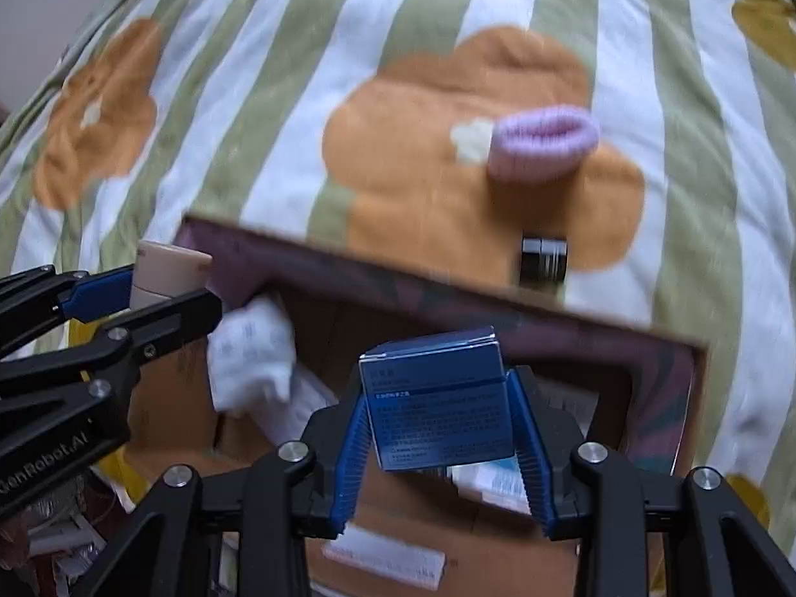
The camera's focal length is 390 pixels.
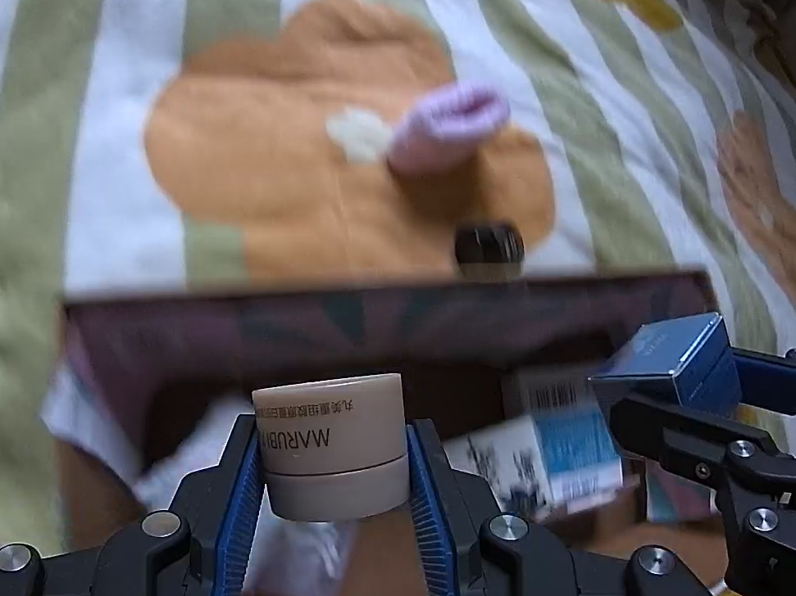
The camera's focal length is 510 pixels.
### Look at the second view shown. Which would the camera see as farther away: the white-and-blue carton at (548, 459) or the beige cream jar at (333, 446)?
the white-and-blue carton

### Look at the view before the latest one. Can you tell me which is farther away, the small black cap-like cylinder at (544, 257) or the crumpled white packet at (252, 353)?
the small black cap-like cylinder

